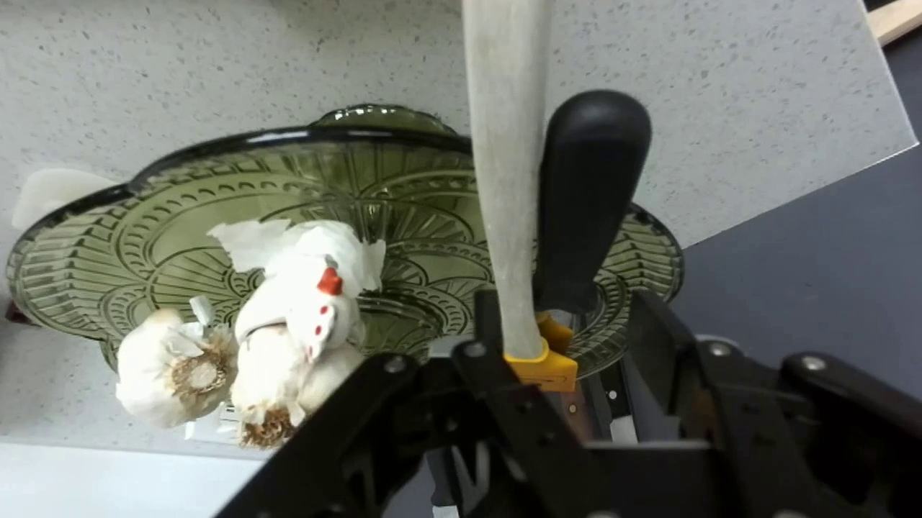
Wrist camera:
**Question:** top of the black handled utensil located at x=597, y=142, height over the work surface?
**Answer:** About 14.1 cm.

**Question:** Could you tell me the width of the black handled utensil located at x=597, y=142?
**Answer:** About 2.8 cm.

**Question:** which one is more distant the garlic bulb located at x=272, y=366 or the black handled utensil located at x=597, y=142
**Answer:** The garlic bulb.

